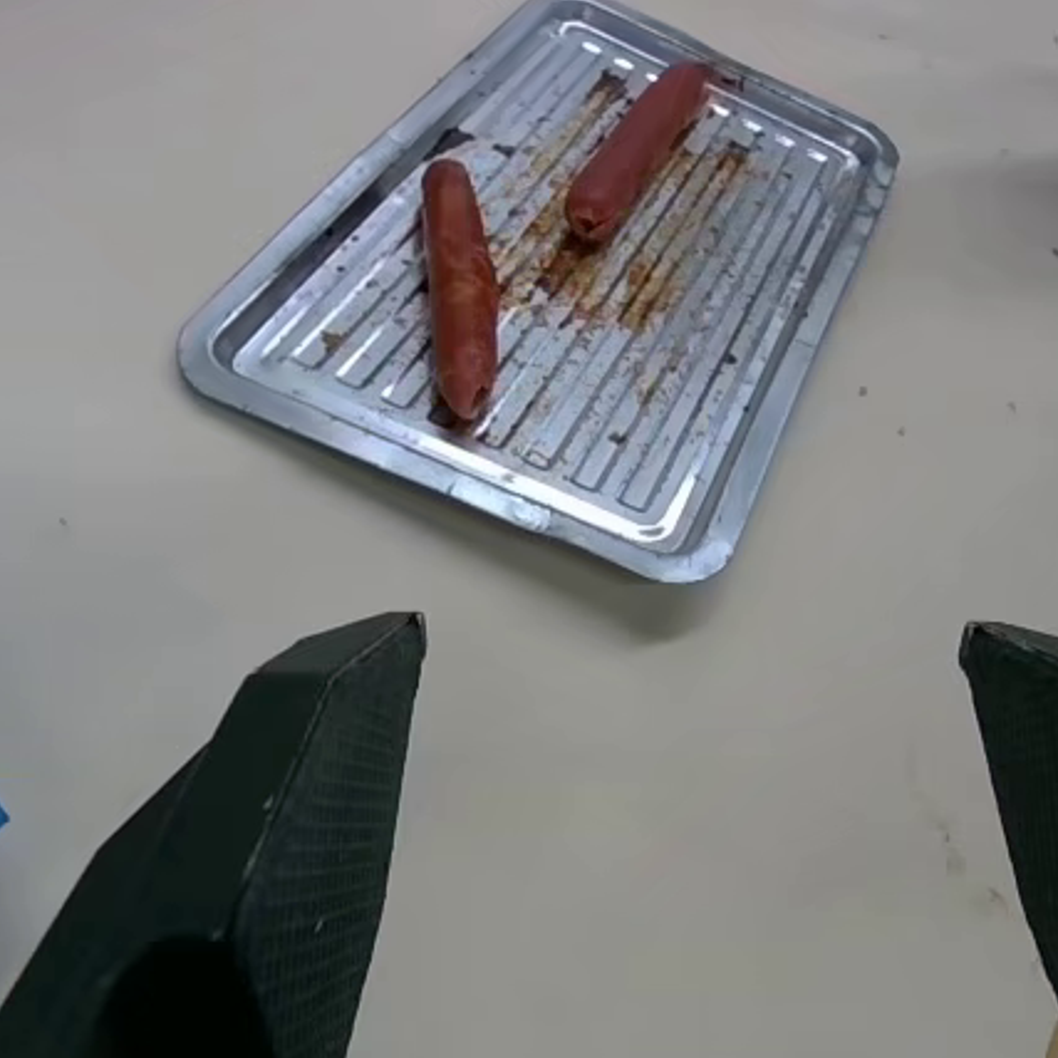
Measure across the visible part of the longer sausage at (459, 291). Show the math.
True size ≈ 1.8 cm
Opposite edges: (428, 295), (499, 287)
Size in the image = √((499 - 428)² + (295 - 287)²) = 71 px
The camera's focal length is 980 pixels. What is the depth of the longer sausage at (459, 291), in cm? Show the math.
Distance from the camera = focal length × true size / size in the image = 980 × 1.8 / 71 = 24.8 cm
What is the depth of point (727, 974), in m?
0.177
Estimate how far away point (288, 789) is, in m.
0.066
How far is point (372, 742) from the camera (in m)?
0.083
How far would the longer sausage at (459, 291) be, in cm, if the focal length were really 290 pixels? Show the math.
Distance from the camera = focal length × true size / size in the image = 290 × 1.8 / 71 = 7.4 cm
